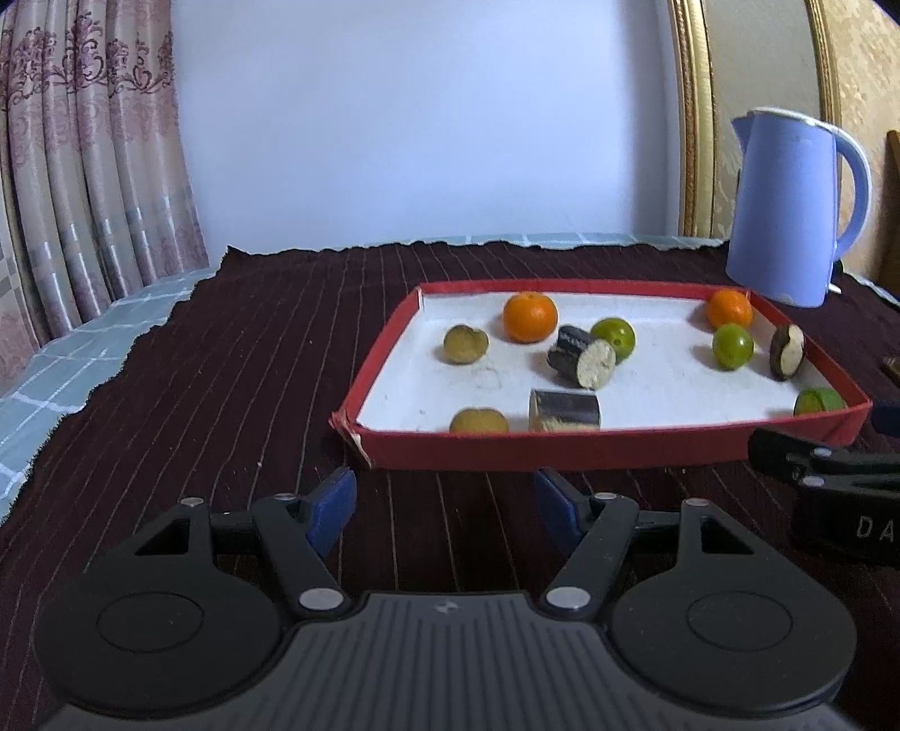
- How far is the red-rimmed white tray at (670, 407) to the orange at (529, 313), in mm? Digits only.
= 121
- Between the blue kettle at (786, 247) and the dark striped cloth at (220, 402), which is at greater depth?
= blue kettle
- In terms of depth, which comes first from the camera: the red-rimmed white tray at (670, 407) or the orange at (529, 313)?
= red-rimmed white tray
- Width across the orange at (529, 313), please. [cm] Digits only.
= 4.1
